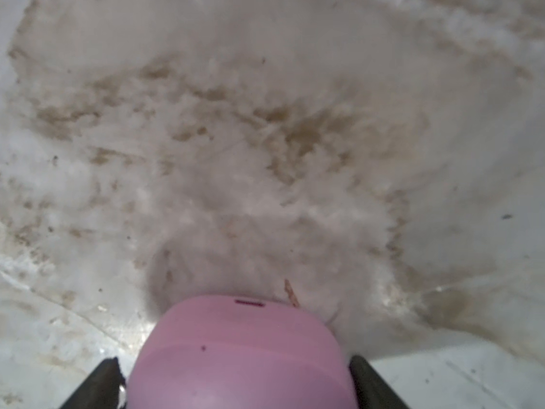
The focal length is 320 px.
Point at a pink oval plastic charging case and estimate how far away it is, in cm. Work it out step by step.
Location: (242, 397)
Endpoints: (131, 372), (356, 405)
Size in pixels = √((356 - 131)² + (405 - 372)²) = 227 px
Physical size ≈ 5.5 cm
Depth = focal length · physical size / size in pixels = 320 · 5.5 / 227 = 7.8 cm
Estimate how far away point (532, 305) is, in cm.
8.8
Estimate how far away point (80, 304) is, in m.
0.108
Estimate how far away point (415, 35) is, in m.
0.074
